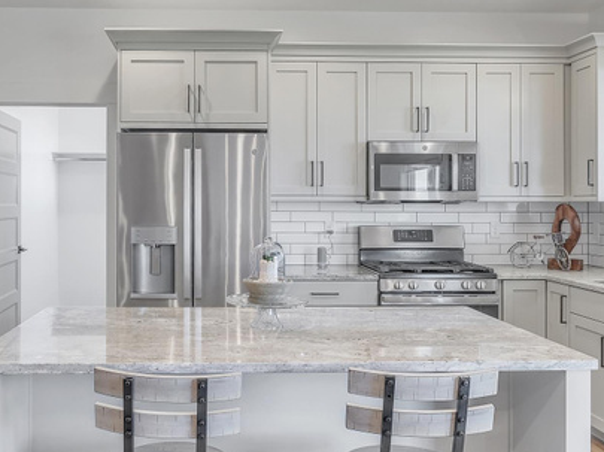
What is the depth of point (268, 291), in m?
2.419
